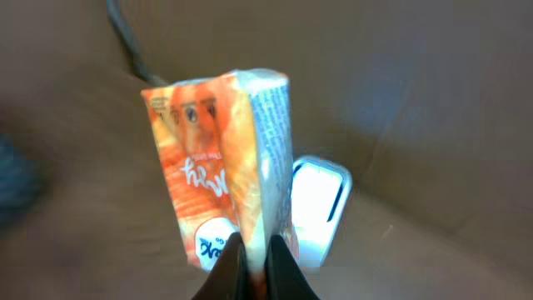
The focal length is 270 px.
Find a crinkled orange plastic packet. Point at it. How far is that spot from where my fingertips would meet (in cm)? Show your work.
Where the fingertips would meet: pixel (263, 247), depth ~ 9.5 cm
Crinkled orange plastic packet: pixel (221, 119), depth ~ 8.1 cm
Forward = object depth - fingertip depth = 8.1 - 9.5 = -1.4 cm
Right of the fingertips ~ -1.3 cm
Down from the fingertips ~ -4.4 cm
Total distance = sqrt(forward**2 + right**2 + down**2) = sqrt((-1.4)**2 + (-1.3)**2 + (-4.4)**2) = 4.8 cm
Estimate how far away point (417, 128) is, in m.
0.331
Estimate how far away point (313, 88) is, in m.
0.398
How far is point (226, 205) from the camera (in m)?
0.099
